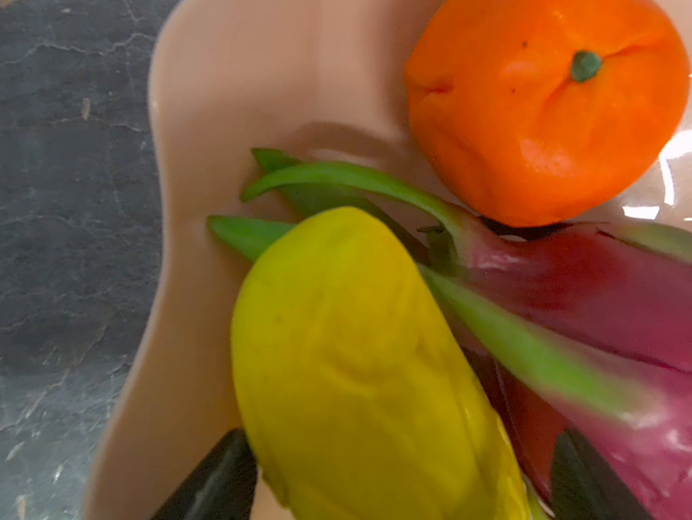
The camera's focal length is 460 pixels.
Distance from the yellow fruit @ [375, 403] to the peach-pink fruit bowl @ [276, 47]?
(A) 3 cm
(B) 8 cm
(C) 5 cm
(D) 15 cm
B
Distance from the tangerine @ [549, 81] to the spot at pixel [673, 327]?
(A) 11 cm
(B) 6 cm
B
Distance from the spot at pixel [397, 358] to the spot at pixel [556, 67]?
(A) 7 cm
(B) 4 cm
A
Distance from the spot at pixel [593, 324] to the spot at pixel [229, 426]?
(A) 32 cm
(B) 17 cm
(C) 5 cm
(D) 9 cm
D
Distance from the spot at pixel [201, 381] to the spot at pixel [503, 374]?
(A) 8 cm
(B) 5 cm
A
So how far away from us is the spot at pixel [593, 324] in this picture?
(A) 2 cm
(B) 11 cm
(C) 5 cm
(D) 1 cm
B
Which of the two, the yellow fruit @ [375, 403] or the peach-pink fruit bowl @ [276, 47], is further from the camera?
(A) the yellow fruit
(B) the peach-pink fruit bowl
B
